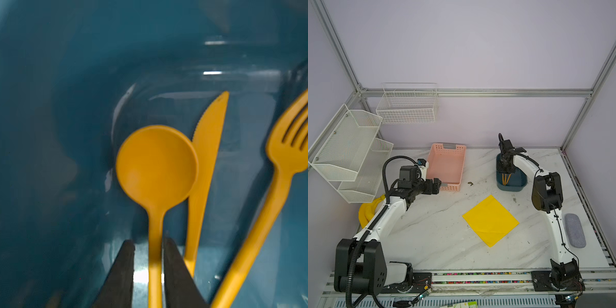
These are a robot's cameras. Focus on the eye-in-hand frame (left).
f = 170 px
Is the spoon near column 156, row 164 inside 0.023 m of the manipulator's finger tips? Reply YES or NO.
NO
